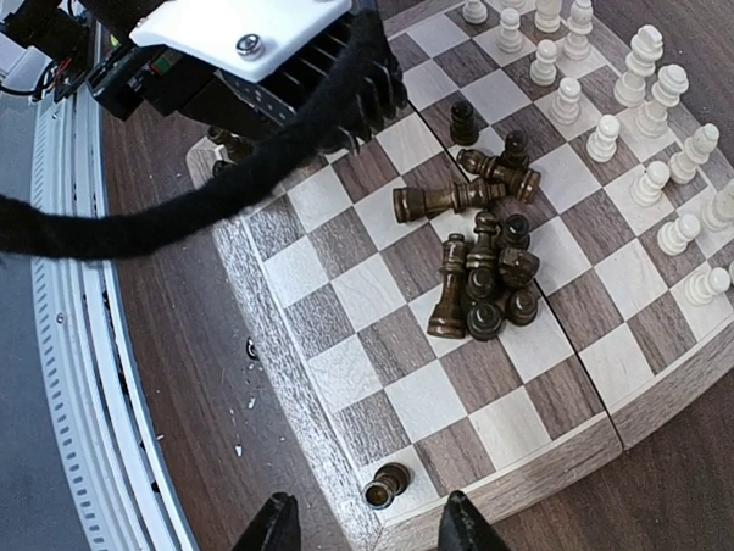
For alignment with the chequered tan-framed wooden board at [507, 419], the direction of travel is right.
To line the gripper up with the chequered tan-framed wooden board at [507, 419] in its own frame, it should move 6.5 cm to the right and 3.8 cm down.
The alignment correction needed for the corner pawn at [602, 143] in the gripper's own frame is 11.8 cm to the right and 8.4 cm up.
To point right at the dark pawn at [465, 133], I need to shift 5.1 cm to the right and 8.1 cm up.
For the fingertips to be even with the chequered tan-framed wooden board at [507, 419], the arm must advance 7.5 cm.
